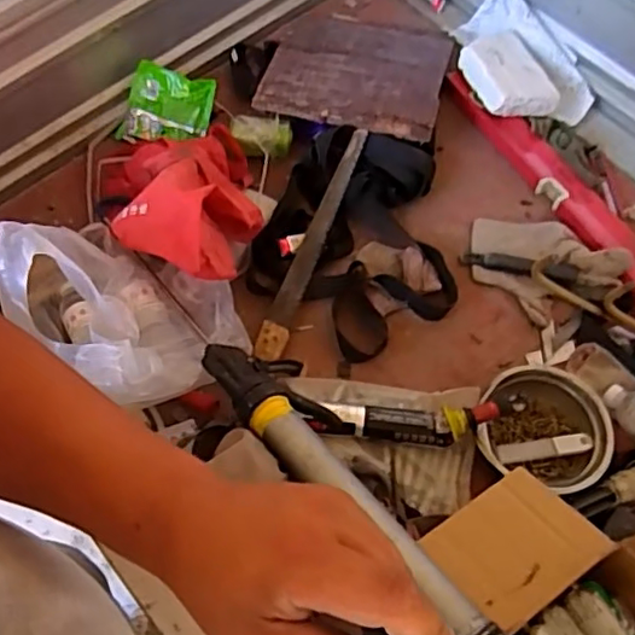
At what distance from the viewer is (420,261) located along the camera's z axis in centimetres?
110.2

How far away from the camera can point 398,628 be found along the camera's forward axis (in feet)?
0.889

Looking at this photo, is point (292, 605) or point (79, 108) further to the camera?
point (79, 108)

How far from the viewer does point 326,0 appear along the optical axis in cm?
141.0

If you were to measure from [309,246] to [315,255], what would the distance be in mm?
18

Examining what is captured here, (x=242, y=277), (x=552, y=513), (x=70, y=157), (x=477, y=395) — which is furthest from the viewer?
(x=70, y=157)

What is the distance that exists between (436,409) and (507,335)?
18.7 cm

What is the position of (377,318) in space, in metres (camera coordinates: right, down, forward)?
(0.088, 0.004, 1.048)

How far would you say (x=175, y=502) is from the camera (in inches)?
12.77

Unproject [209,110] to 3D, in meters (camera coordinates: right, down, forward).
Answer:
(-0.190, -0.352, 1.196)

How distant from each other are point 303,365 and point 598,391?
1.411 ft

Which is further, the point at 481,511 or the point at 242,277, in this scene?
the point at 242,277

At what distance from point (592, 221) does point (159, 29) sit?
0.792 metres

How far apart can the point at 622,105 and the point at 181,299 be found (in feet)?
2.794

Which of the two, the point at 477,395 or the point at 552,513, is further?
the point at 477,395

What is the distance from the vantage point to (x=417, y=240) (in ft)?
3.704

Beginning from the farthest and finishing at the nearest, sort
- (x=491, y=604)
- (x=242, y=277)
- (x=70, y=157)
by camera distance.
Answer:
(x=70, y=157) → (x=242, y=277) → (x=491, y=604)

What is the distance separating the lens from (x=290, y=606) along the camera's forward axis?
28.5cm

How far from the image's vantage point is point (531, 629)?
2.363ft

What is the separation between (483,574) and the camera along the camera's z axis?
28.21 inches

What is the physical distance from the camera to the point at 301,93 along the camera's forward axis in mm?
1204

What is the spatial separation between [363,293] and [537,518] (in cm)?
44.3

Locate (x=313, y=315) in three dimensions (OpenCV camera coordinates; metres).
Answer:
(-0.009, 0.000, 1.066)
